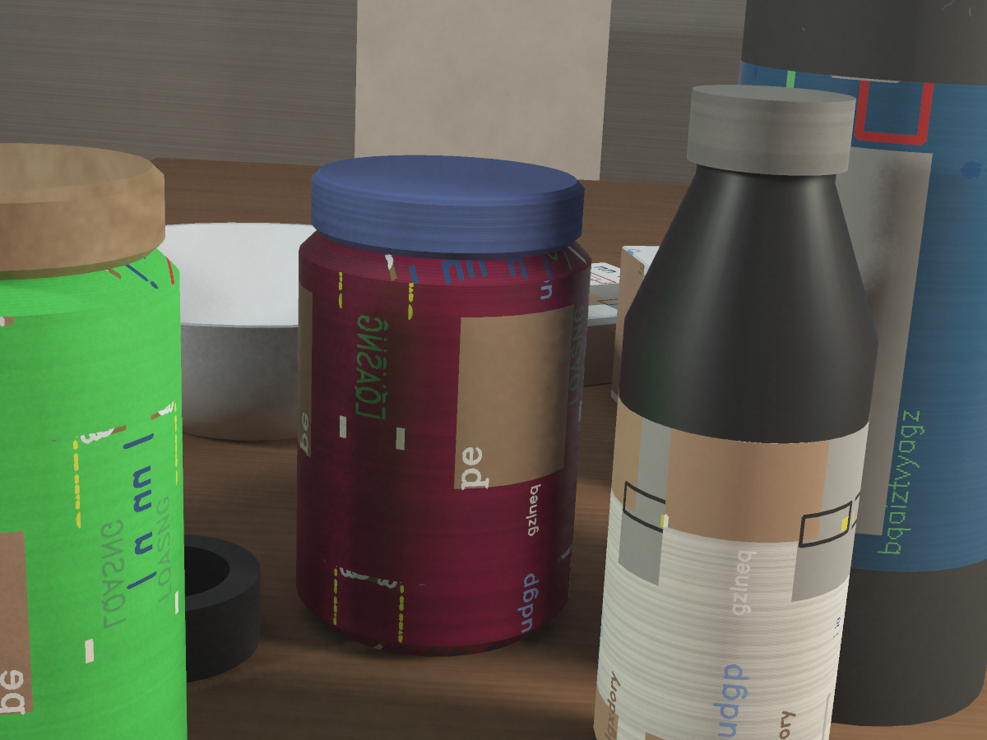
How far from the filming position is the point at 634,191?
108.8 centimetres

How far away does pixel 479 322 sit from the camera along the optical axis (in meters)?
0.332

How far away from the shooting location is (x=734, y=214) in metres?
0.259

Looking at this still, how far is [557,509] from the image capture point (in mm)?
362

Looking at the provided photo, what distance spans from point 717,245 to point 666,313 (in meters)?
0.016

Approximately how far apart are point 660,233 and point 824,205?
0.672m

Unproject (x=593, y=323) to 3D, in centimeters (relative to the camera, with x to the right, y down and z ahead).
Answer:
(4.1, -1.9, 58.5)

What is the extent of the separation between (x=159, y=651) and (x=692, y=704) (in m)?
0.102

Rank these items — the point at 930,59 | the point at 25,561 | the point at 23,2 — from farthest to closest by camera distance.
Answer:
the point at 23,2 > the point at 930,59 > the point at 25,561

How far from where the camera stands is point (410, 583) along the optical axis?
1.149 feet

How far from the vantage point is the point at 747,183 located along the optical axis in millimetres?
259

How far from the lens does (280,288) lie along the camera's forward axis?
23.96 inches

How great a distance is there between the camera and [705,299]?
259mm

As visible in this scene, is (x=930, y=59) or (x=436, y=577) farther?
(x=436, y=577)

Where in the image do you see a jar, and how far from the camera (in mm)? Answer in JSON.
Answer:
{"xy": [439, 400], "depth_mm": 336}

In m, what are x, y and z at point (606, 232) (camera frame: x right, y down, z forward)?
(0.073, -0.089, 0.923)

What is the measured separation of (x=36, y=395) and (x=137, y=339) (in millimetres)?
20

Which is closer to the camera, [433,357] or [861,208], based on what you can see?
[861,208]
